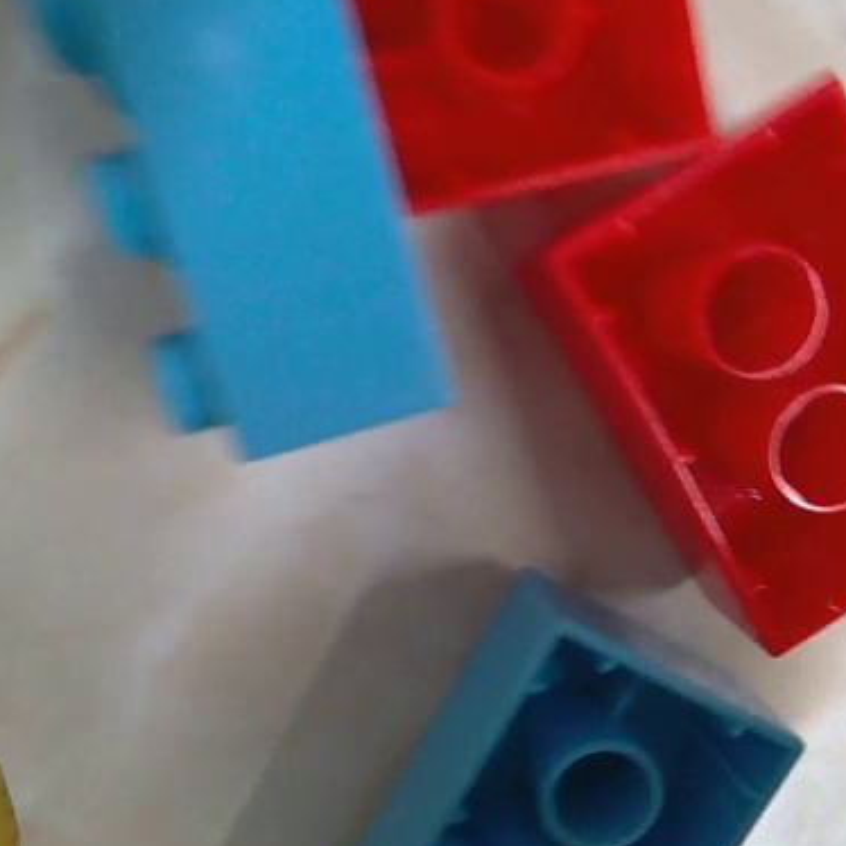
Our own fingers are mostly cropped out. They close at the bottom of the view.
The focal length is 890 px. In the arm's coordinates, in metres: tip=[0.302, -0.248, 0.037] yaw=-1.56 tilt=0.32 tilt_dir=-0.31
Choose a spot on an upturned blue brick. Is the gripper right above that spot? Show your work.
Upturned blue brick: pixel (532, 842)
Where the gripper would land: (453, 799)
Error right in the picture ≈ 0.009 m
Error up in the picture ≈ -0.005 m
Picture right, in the arm's axes = (cos(yaw), sin(yaw)) = (cos(-1.56), sin(-1.56)) = (0.011, -1.000)
Picture up, in the arm's axes = (-sin(yaw), cos(yaw)) = (1.000, 0.011)
Move = error right * picture right + error up * picture up = 0.009 * (0.011, -1.000) + (-0.005) * (1.000, 0.011) = (-0.005, -0.009) m
New position = tip + move = (0.302, -0.248) + (-0.005, -0.009) = (0.297, -0.257) m
Distance to move = sqrt((-0.005)^2 + (-0.009)^2) = 0.010 m
Lined up (within 0.02 m)? 0.010 < 0.02, so yes
